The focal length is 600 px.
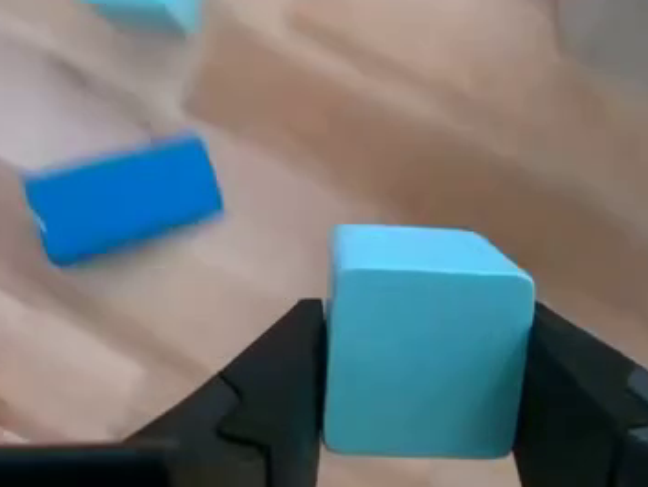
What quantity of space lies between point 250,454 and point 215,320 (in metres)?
0.167

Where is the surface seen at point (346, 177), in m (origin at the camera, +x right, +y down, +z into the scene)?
(0.008, -0.024, 0.216)

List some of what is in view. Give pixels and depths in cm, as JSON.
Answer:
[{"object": "teal cube", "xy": [423, 339], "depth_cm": 8.6}]

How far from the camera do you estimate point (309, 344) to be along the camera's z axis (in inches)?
3.36

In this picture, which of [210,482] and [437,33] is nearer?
[210,482]

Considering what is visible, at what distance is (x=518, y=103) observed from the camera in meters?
0.209

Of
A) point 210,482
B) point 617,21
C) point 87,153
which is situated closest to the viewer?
point 210,482

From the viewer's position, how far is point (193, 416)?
0.065 meters

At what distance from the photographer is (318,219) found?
21.7 centimetres

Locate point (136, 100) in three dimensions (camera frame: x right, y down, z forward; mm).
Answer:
(-70, -54, 225)

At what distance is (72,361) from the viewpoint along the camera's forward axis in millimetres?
227

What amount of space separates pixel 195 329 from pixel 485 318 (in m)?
0.155

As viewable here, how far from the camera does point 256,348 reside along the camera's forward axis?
84 mm

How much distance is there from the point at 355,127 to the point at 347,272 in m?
0.139

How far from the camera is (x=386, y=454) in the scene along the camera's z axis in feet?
0.292

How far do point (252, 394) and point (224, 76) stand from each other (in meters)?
0.174

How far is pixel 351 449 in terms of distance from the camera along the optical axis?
0.293 ft

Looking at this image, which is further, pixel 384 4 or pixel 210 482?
pixel 384 4
